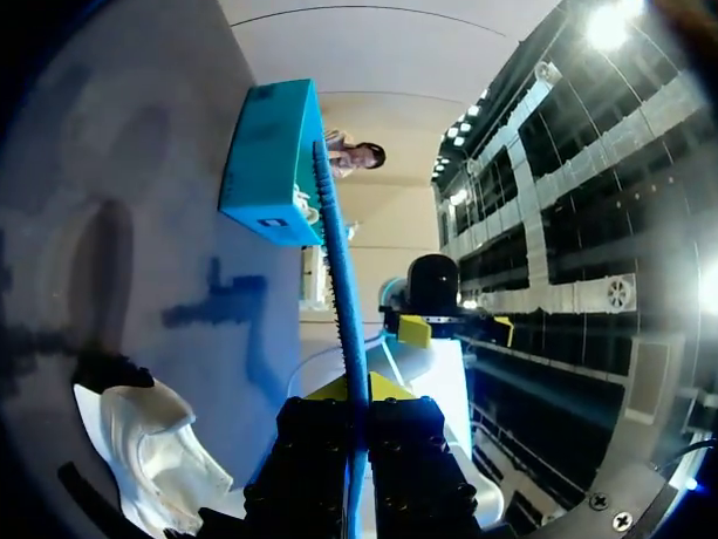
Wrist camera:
<question>Could you estimate how far point [170, 231] is from the camera?
Options: 0.83m | 0.46m | 0.25m | 0.14m</question>
<answer>0.25m</answer>
<question>distance camera point [558, 347]
Options: 3.16m | 1.44m</question>
<answer>3.16m</answer>
<question>Answer this for the image: point [377, 94] closer to the camera than point [417, 363]?
Options: No | Yes</question>
<answer>No</answer>
<question>What is the distance between the camera and point [562, 372]?
Options: 1.54m | 2.90m</question>
<answer>2.90m</answer>
<question>In terms of distance from the camera, by what margin does point [333, 113] exceed point [298, 349]?
Options: 1.25m | 0.83m | 0.55m</question>
<answer>0.83m</answer>
<question>What is the true 3D distance from point [558, 347] to point [298, 349]?
Options: 7.71m | 4.46m</question>
<answer>4.46m</answer>
